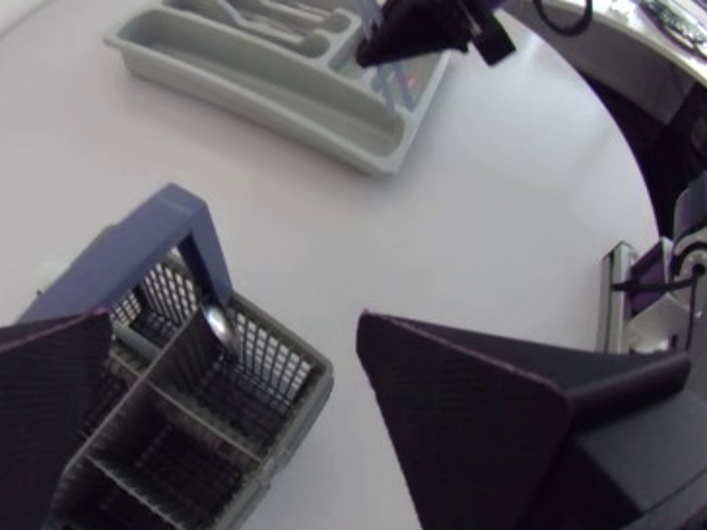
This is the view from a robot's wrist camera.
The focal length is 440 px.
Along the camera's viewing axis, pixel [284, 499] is 11 in out.
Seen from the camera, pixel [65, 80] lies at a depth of 17 in.
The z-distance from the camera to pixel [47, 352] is 3 in.
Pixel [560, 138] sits 21 in from the camera.
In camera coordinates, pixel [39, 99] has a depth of 16 in.
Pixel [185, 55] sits 18 in from the camera.
